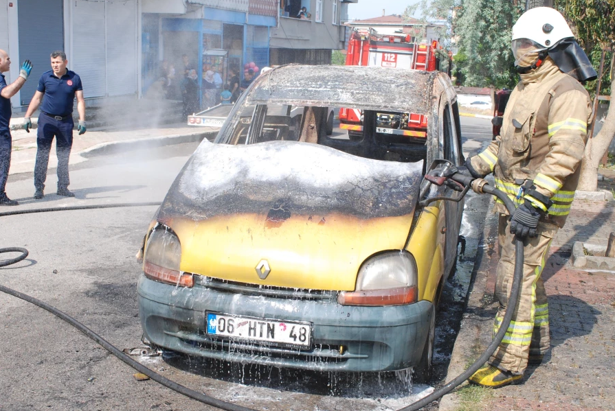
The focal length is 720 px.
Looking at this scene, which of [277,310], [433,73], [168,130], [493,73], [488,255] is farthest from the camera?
[493,73]

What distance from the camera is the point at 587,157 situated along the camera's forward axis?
399 inches

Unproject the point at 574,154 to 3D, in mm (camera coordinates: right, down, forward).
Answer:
(1389, -267, 3747)

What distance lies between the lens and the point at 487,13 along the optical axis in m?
35.5

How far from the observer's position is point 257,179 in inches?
170

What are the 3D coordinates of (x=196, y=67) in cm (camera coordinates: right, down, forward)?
(-384, -476, 2502)

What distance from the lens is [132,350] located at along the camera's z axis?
14.9 feet

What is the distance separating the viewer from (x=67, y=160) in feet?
30.5

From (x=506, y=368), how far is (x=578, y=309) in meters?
1.68

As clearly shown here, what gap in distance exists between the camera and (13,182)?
1051 cm

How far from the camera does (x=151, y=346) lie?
179 inches

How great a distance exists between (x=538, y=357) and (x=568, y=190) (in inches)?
42.4

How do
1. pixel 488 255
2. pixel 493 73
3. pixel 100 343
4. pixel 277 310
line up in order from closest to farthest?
pixel 277 310 → pixel 100 343 → pixel 488 255 → pixel 493 73

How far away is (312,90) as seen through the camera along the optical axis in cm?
511

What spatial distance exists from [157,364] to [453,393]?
5.79 feet

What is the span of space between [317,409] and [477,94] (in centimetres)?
3246

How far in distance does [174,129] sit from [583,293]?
14.1m

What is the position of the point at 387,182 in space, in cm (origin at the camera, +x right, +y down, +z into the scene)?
(47, -14, 427)

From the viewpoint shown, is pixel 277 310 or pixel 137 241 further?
pixel 137 241

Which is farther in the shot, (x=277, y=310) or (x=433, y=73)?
(x=433, y=73)

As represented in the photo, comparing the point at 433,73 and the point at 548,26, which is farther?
the point at 433,73

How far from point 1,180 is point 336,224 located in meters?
6.05

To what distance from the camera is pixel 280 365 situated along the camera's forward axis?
3729 millimetres
